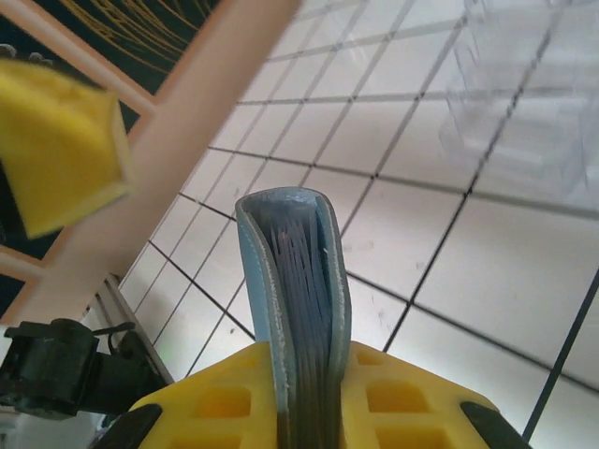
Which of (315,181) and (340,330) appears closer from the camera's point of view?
(340,330)

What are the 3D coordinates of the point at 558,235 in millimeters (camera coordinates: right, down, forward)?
(169, 4, 238)

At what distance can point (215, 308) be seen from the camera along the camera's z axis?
438mm

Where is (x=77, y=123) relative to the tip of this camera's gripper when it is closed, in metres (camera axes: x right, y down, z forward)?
(-0.060, -0.062, 0.003)

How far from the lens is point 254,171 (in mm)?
534

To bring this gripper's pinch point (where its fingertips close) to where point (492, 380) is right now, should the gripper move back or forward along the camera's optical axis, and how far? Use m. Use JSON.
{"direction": "forward", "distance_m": 0.131}

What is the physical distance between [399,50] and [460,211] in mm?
254

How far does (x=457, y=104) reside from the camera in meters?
0.346

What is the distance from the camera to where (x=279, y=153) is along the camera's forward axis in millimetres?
512

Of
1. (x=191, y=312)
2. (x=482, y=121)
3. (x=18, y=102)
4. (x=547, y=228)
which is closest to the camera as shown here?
(x=18, y=102)

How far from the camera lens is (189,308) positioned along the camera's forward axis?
0.474 metres

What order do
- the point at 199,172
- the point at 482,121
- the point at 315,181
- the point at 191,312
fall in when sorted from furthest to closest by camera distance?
1. the point at 199,172
2. the point at 191,312
3. the point at 315,181
4. the point at 482,121

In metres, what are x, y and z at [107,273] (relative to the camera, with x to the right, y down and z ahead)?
(-0.364, 0.086, 0.697)

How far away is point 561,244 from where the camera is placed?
0.770ft

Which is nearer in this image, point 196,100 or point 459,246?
point 459,246

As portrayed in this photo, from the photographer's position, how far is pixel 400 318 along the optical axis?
28.2 cm

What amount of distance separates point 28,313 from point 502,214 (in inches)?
28.96

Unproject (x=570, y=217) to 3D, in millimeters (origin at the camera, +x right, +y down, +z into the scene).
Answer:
(177, -7, 239)

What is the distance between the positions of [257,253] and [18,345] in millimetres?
390

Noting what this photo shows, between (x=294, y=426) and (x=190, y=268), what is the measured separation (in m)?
0.478

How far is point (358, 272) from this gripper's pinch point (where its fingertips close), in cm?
24.0

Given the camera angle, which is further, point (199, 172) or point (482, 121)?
point (199, 172)

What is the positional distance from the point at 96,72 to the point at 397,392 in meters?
0.717

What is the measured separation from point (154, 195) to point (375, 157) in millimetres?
486

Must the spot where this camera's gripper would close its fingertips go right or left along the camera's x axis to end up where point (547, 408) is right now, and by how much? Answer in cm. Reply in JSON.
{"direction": "right", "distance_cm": 13.4}

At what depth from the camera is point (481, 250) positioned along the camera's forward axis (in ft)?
0.874

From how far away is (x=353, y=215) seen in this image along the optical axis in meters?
0.365
